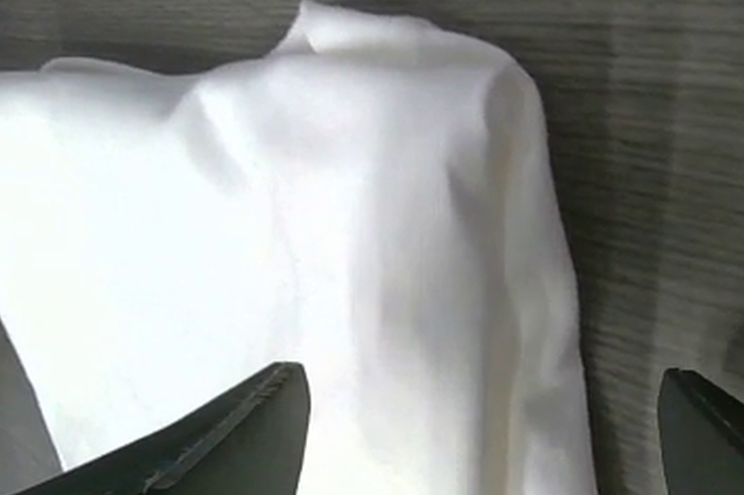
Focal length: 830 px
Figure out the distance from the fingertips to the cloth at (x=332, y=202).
4.6 centimetres.
